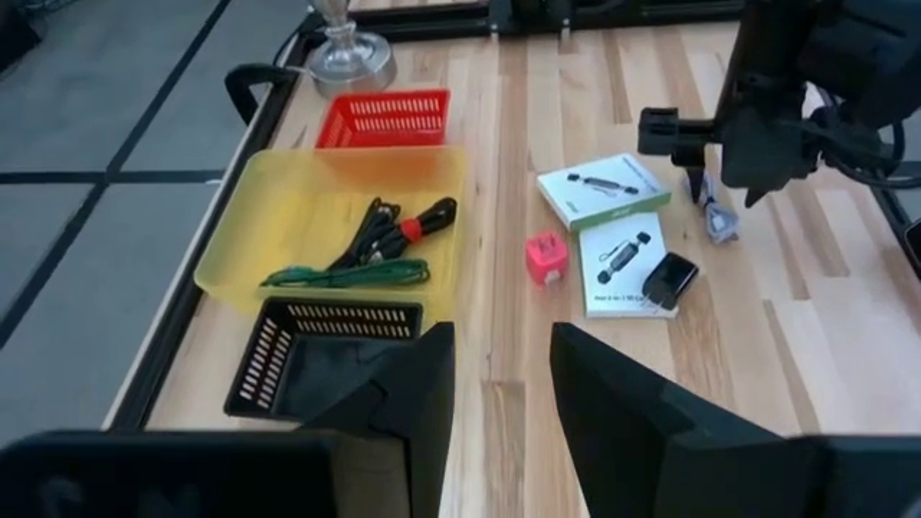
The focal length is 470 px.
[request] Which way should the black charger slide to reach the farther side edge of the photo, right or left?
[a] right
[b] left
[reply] [b]
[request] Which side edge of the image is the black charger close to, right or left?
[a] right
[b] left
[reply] [a]
